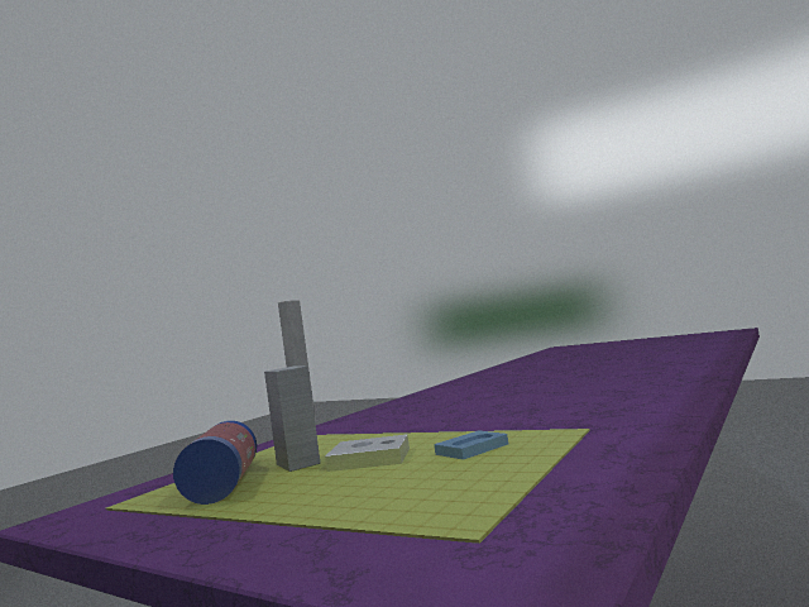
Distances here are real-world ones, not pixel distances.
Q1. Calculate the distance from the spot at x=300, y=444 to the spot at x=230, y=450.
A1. 4 inches

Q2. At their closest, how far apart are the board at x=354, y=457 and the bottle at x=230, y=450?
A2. 3 inches

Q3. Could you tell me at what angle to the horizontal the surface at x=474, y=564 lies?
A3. 0°

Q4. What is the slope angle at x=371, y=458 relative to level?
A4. 89°

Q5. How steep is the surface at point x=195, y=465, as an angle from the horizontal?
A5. 90°

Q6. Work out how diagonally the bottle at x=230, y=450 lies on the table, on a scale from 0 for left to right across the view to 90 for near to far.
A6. 83°

